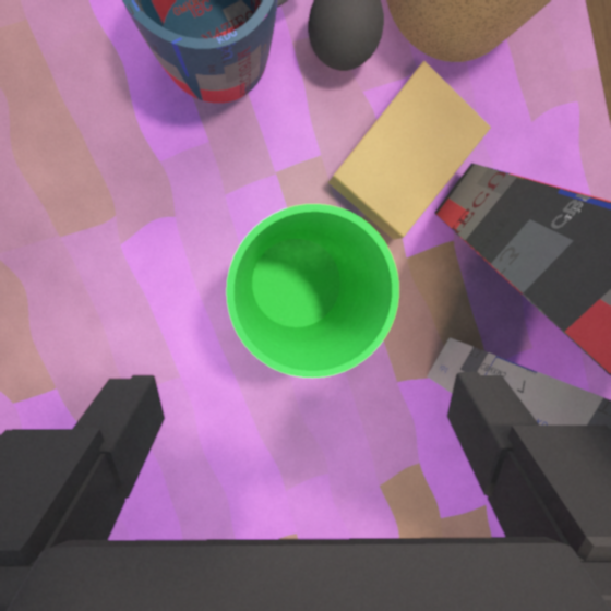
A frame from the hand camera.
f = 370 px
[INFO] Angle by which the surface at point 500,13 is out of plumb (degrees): 1
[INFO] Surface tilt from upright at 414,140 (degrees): 90
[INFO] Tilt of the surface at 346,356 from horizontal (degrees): 88
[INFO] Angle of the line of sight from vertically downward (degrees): 9
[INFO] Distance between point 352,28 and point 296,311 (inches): 6.2
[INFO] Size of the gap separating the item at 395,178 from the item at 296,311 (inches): 1.2
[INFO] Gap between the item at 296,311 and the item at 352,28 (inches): 3.7
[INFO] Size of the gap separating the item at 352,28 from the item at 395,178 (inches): 1.0
